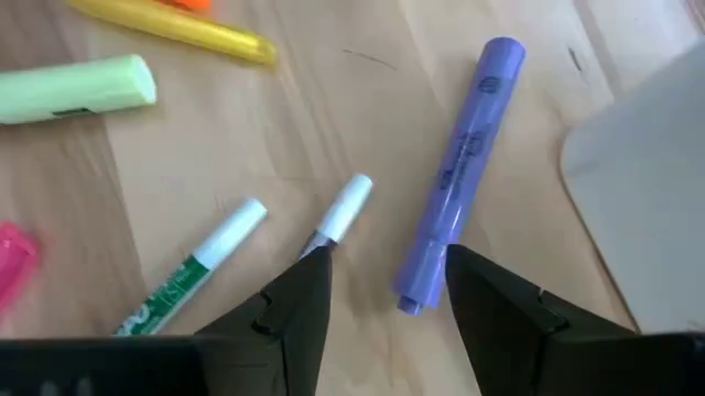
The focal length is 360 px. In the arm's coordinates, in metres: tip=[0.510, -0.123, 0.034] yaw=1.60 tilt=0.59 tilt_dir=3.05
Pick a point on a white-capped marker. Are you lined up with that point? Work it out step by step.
White-capped marker: at (335, 215)
Spot straight below the gripper: (377, 264)
Offset right in the image ≈ -0.017 m
Offset up in the image ≈ 0.020 m
Image right, in the arm's axes = (cos(yaw), sin(yaw)) = (cos(1.60), sin(1.60)) = (-0.029, 1.000)
Image up, in the arm's axes = (-sin(yaw), cos(yaw)) = (-1.000, -0.029)
Move = offset right × image right + offset up × image up = -0.017 × (-0.029, 1.000) + 0.020 × (-1.000, -0.029) = (-0.020, -0.018) m
Target = tip + move = (0.510, -0.123) + (-0.020, -0.018) = (0.490, -0.141) m
Distance to move = √((-0.020)² + (-0.018)²) = 0.027 m
Lined up (within 0.02 m)? 0.027 ≥ 0.02, so no
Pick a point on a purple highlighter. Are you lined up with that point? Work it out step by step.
Purple highlighter: at (457, 175)
Spot straight below the gripper: (377, 264)
Offset right in the image ≈ 0.031 m
Offset up in the image ≈ 0.035 m
Image right, in the arm's axes = (cos(yaw), sin(yaw)) = (cos(1.60), sin(1.60)) = (-0.029, 1.000)
Image up, in the arm's axes = (-sin(yaw), cos(yaw)) = (-1.000, -0.029)
Move = offset right × image right + offset up × image up = 0.031 × (-0.029, 1.000) + 0.035 × (-1.000, -0.029) = (-0.036, 0.030) m
Target = tip + move = (0.510, -0.123) + (-0.036, 0.030) = (0.474, -0.093) m
Distance to move = √((-0.036)² + 0.030²) = 0.047 m
Lined up (within 0.02 m)? 0.047 ≥ 0.02, so no
